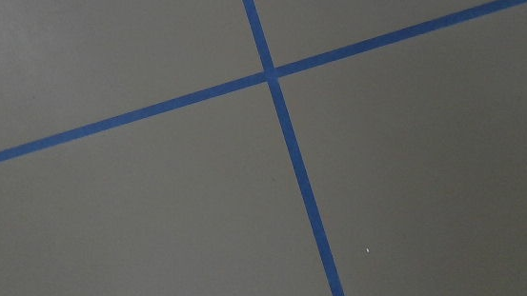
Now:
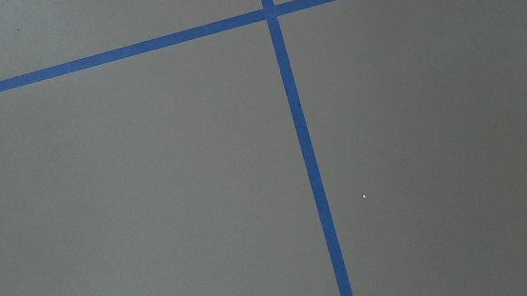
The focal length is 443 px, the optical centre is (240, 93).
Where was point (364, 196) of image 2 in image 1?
[368, 250]
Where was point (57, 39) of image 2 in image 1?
[71, 104]
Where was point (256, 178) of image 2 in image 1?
[263, 234]
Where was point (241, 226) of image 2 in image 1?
[250, 281]
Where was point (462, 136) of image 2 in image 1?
[460, 189]
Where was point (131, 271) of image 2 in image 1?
out of view
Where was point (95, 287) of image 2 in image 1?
out of view
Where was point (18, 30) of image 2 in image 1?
[34, 97]
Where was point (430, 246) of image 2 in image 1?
out of view
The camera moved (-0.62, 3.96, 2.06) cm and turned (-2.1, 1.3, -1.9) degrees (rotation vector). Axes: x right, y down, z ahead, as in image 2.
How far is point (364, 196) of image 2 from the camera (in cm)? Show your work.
In image 1: (368, 250)
Lens distortion: small
With the camera's turn undone = (368, 250) rotated by (2.1, -1.3, 1.9) degrees = (351, 235)
Parallax in y = 235 - 196 = 39 px
Pixels from centre = 235 - 93 = 142 px
Depth = (focal length × move down - pixels from centre × move ahead) / parallax = (443 × 3.96 - 142 × 2.06) / 39 = (1754.28 - 292.52) / 39 = 1461.76 / 39 = 37.5 cm
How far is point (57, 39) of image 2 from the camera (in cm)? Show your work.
In image 1: (71, 104)
Lens distortion: small
With the camera's turn undone = (71, 104) rotated by (2.1, -1.3, 1.9) degrees = (59, 82)
Parallax in y = 82 - 39 = 43 px
Pixels from centre = 82 - 93 = -11 px
Depth = (focal length × move down - pixels from centre × move ahead) / parallax = (443 × 3.96 - (-11) × 2.06) / 43 = (1754.28 - (-22.66)) / 43 = 1776.94 / 43 = 41.3 cm
